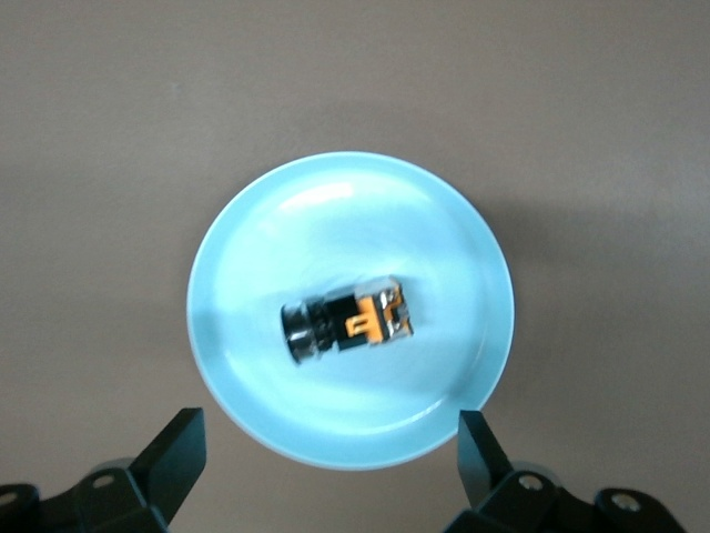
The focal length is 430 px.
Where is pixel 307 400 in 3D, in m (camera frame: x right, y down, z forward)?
(-0.031, 0.080, 0.266)

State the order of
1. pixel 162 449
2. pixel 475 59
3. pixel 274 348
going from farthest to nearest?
1. pixel 274 348
2. pixel 475 59
3. pixel 162 449

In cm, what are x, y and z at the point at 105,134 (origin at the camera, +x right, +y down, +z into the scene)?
(-15.0, -8.1, 25.3)

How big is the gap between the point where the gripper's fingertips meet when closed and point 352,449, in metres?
0.110

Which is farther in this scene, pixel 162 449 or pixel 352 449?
pixel 352 449

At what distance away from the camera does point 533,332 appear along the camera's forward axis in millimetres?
258

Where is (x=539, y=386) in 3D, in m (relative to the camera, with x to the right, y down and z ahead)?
(0.111, 0.071, 0.263)

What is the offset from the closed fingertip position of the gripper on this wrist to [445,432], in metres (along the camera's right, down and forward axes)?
(0.062, 0.033, 0.089)

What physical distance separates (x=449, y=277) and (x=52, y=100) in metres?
0.254

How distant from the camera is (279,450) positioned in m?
0.259

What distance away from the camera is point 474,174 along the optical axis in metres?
0.245

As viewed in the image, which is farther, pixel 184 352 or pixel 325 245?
pixel 184 352

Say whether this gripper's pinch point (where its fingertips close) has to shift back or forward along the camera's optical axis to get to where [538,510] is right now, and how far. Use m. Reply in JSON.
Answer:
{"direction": "back", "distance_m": 0.069}

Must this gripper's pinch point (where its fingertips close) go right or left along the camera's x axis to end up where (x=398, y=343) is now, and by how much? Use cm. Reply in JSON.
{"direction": "right", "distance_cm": 3.4}

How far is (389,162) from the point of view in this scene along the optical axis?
0.231 m

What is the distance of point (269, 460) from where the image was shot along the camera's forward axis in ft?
0.926

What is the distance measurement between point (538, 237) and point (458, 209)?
0.053 m

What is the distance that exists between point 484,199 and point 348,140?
0.085m

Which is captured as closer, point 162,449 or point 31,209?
point 162,449

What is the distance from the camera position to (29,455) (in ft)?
0.957

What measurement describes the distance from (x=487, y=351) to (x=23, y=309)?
0.292m

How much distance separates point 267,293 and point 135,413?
127 mm

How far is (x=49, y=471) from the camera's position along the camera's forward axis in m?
0.293

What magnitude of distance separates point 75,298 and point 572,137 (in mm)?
314

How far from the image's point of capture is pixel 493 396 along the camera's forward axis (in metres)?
0.266

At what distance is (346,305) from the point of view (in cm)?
22.6

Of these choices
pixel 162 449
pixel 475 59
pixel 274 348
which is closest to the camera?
pixel 162 449
